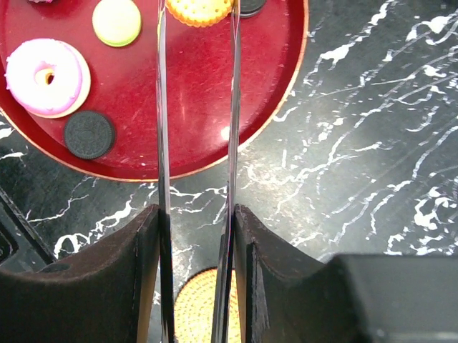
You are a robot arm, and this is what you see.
Pushing the pink toy donut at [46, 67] rightward: does that bring it nearer the image centre?
yes
Would pulling the pink toy donut to the left bring it closer to the centre of the photo?
no
